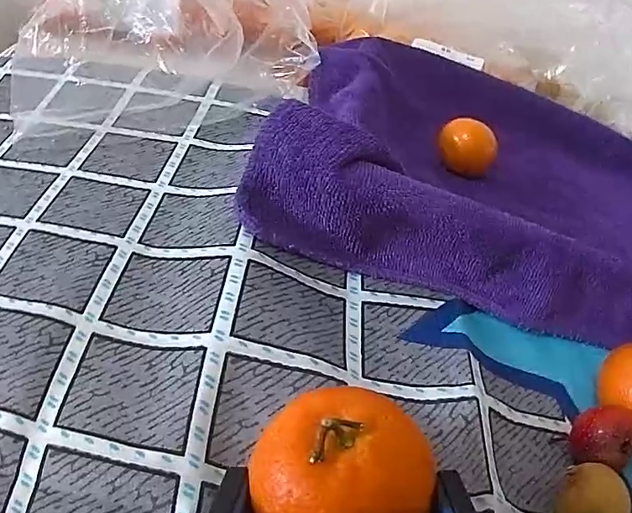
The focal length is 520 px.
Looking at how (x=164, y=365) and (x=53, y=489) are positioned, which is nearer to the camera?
(x=53, y=489)

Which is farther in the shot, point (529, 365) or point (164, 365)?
point (529, 365)

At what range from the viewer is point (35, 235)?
169mm

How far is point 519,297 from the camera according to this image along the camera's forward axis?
0.183 meters

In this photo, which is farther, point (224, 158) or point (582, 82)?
point (582, 82)

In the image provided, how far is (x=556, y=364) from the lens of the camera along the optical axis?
180 millimetres

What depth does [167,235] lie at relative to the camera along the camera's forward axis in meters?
0.186

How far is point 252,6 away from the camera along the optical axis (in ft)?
0.982

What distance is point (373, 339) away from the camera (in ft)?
0.550

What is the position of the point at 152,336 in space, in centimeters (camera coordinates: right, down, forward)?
(-4.9, 2.3, 14.7)

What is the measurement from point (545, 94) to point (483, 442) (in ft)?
1.175

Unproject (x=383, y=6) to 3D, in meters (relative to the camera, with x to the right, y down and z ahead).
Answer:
(0.051, -0.206, 0.383)

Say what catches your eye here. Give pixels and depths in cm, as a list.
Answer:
- large stemmed orange (342, 479): 9.1 cm
- grey checked cloth (15, 291): 14.8 cm
- red fruit (603, 433): 13.6 cm

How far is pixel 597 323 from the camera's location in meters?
0.185

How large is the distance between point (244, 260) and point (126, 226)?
50 millimetres

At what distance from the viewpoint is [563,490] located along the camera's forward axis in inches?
4.83

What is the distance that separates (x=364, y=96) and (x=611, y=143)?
22.4 centimetres

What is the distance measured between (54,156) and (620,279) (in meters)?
0.245
